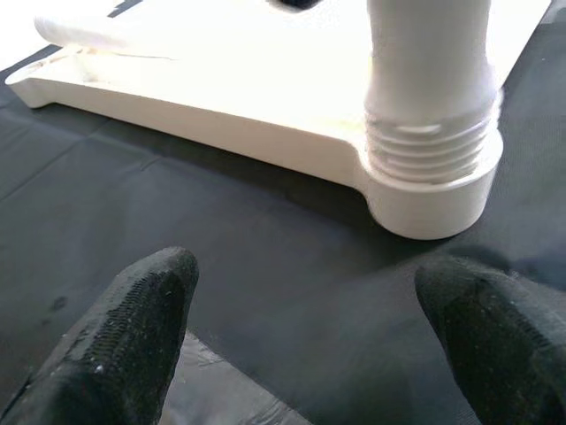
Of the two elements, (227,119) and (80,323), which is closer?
(80,323)

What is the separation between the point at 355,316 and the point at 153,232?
11.6cm

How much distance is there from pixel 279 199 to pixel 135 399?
0.414 feet

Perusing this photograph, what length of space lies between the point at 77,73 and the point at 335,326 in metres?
0.374

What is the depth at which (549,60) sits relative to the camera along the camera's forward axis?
20.3 centimetres

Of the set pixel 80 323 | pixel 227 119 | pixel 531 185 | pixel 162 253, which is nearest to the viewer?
pixel 80 323

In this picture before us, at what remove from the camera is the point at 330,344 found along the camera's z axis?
0.125 meters

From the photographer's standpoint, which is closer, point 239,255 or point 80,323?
point 80,323

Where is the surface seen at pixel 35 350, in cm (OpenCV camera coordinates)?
(-10.9, 6.0, 15.6)

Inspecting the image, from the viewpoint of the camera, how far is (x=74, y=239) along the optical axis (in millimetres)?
205

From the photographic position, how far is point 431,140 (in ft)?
0.355

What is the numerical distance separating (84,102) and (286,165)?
227 millimetres

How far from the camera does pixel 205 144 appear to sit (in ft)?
0.779

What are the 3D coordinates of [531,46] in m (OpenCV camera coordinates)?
(0.149, -0.101, 0.217)

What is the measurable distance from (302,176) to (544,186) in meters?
0.107

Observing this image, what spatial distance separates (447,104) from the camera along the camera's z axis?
102mm

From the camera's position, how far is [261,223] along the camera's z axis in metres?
0.174

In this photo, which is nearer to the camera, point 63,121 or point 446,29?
point 446,29

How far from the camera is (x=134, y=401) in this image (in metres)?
0.065

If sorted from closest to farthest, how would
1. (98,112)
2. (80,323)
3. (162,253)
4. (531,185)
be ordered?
(80,323), (162,253), (531,185), (98,112)

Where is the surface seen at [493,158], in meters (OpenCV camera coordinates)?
(0.070, -0.018, 0.121)

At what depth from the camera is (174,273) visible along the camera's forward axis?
84mm

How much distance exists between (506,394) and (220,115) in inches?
6.80
